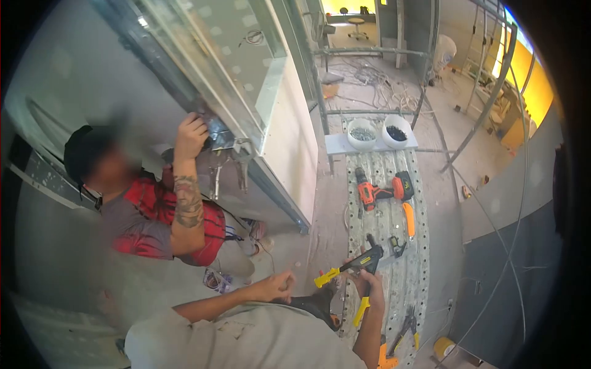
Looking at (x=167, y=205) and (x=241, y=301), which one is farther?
(x=167, y=205)

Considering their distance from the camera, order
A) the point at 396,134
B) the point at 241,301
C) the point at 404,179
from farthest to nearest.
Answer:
1. the point at 396,134
2. the point at 404,179
3. the point at 241,301

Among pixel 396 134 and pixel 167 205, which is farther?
pixel 396 134

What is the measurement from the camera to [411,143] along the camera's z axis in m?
0.73

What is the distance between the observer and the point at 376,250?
0.45m

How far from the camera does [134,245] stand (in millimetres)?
422

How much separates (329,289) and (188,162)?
127.1 cm

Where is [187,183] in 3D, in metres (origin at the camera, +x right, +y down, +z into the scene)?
(-0.236, -0.018, 0.450)

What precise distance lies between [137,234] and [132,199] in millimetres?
149

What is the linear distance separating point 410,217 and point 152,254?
0.97 m

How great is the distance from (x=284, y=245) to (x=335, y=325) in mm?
965

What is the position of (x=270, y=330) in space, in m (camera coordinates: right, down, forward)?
(-0.016, 0.265, 0.287)

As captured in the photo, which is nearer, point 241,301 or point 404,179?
point 241,301

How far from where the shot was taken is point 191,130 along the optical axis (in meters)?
0.40

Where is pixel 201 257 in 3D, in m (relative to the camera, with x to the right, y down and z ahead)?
(-0.345, 0.300, 0.760)

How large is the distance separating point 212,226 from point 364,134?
0.83 metres

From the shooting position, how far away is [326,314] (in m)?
0.68

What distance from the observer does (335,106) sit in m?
1.90

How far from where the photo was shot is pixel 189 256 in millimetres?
732

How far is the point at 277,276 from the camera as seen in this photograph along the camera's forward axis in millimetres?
514

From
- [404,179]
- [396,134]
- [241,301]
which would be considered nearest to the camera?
[241,301]

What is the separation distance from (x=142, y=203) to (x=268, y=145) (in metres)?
0.51

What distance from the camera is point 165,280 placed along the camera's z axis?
168.3 centimetres
